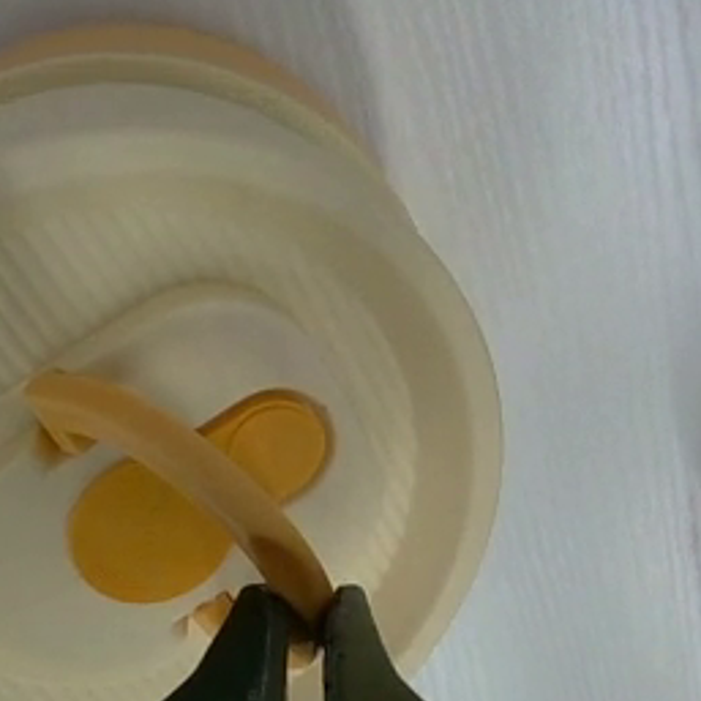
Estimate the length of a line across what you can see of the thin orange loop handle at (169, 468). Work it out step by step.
Physical size: about 4.9 cm
Edges: (39, 377), (332, 582)
Size in the image = sqrt((332 - 39)^2 + (582 - 377)^2) = 358 px
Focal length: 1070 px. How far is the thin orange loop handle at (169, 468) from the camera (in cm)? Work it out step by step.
Distance from the camera = focal length * physical size / size in the image = 1070 * 4.9 / 358 = 14.6 cm
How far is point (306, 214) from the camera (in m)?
0.149
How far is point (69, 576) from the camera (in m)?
0.163
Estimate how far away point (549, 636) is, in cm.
30.7
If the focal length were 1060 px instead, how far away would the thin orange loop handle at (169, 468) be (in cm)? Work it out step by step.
Distance from the camera = focal length * physical size / size in the image = 1060 * 4.9 / 358 = 14.5 cm
